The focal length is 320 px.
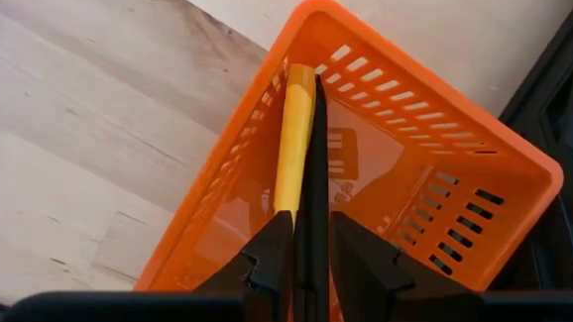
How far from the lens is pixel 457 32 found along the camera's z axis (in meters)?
0.153

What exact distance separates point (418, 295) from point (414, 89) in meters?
0.069

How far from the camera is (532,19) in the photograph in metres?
0.155

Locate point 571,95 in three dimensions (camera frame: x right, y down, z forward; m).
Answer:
(0.128, -0.029, 0.145)

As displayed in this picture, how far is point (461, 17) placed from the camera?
5.98 inches

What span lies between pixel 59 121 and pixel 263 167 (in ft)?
0.308

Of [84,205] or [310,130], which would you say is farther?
[84,205]

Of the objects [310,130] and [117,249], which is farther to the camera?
[117,249]

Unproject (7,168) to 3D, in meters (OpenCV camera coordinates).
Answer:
(-0.127, 0.004, 0.145)

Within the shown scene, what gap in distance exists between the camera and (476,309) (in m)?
0.040

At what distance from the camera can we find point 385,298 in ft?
0.213

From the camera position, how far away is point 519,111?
0.157 metres

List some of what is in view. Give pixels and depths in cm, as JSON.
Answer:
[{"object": "bin", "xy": [434, 137], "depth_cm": 13.4}, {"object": "yellow stick", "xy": [293, 137], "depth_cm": 11.3}]

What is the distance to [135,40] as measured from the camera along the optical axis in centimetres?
14.1

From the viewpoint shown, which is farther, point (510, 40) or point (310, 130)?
point (510, 40)

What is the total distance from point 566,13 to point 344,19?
0.139 meters

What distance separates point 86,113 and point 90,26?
1.47 inches

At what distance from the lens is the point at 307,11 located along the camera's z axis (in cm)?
8.8
